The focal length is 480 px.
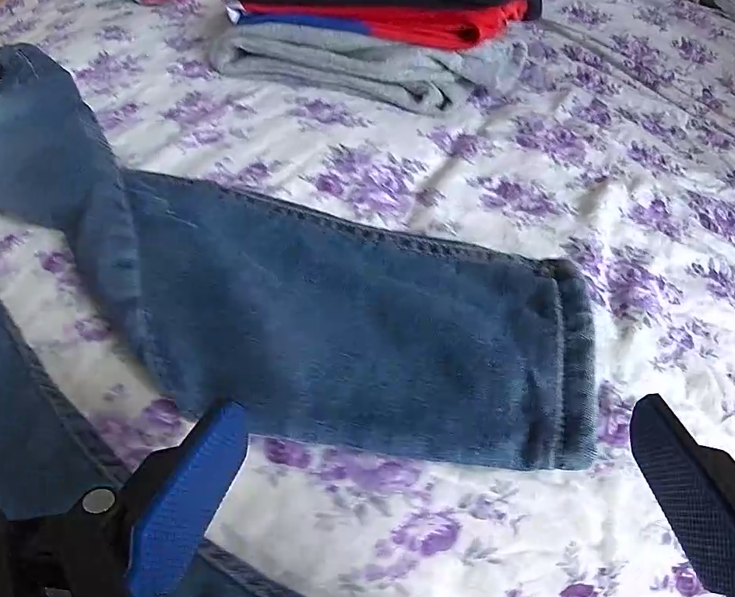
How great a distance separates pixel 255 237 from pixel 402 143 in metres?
0.14

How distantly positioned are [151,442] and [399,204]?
0.18m

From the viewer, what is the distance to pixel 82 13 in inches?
19.47

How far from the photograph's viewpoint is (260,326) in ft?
0.60

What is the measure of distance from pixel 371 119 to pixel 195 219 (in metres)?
0.17

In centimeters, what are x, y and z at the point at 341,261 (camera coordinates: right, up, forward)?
(-1.2, 1.7, 21.7)

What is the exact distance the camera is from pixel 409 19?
32.1 cm

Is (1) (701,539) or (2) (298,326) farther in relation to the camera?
(2) (298,326)

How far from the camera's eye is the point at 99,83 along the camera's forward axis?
360 mm

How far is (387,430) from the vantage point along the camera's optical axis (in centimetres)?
16.3

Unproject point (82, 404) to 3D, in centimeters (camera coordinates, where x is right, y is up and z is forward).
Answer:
(-11.5, -4.3, 16.4)

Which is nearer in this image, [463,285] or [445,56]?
[463,285]

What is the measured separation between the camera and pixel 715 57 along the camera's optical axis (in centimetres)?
45.5

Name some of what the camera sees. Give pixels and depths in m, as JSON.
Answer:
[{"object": "flowered bedspread", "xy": [672, 219], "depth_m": 0.292}]

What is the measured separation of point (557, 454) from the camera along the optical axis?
148 mm

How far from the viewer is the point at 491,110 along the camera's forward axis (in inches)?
14.59

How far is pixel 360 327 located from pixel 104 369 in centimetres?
11.0

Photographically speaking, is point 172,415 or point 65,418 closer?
point 65,418
